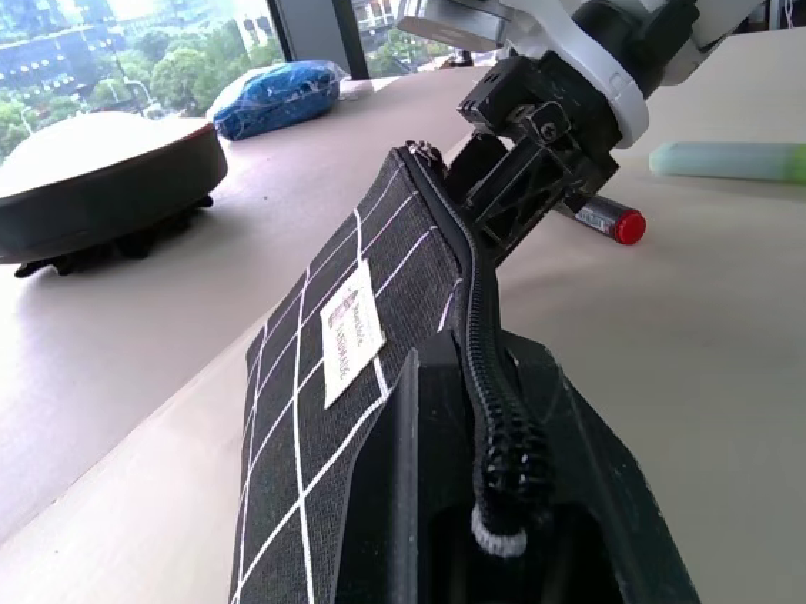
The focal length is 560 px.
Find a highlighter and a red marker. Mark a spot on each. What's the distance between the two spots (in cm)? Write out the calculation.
Highlighter: pixel (762, 162), depth ≈ 31.1 cm
Red marker: pixel (605, 219), depth ≈ 29.1 cm
Difference across the image ≈ 10.3 cm
Depth difference = 31.1 - 29.1 = 2.0 cm
Straight-line distance = √(difference across the image² + depth difference²) = √(10.3² + 2.0²) = 10.5 cm
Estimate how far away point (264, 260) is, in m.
0.372
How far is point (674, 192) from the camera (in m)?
0.328
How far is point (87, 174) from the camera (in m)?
0.357
